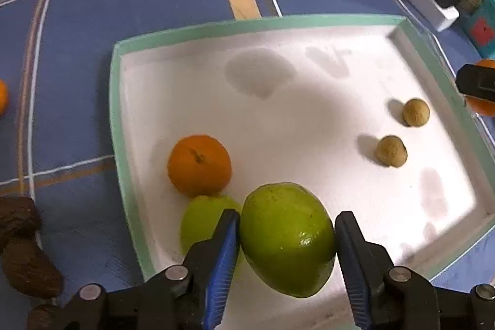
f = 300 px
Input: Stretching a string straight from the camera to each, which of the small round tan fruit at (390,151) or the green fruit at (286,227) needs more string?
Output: The small round tan fruit
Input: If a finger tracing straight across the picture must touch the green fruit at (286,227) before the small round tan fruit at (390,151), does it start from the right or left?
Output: Left
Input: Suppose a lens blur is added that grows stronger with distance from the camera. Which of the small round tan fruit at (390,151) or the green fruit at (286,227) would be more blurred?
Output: The small round tan fruit
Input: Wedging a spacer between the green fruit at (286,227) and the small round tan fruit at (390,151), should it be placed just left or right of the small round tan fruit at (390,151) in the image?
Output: Left
